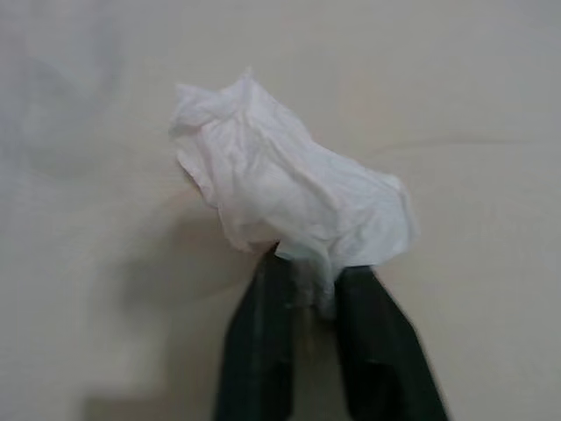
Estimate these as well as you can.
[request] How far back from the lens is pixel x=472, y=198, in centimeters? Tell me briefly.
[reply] Relative to the camera, pixel x=472, y=198 sits at a depth of 11.0 cm.
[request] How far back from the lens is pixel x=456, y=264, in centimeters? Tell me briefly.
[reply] Relative to the camera, pixel x=456, y=264 sits at a depth of 9.9 cm.
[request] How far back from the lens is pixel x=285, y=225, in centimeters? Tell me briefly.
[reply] Relative to the camera, pixel x=285, y=225 sits at a depth of 8.8 cm.
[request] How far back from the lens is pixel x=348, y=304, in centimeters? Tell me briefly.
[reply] Relative to the camera, pixel x=348, y=304 sits at a depth of 7.3 cm.
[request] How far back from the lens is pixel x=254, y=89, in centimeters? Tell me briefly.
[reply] Relative to the camera, pixel x=254, y=89 sits at a depth of 10.9 cm.
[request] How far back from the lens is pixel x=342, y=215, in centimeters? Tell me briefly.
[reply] Relative to the camera, pixel x=342, y=215 sits at a depth of 8.8 cm.
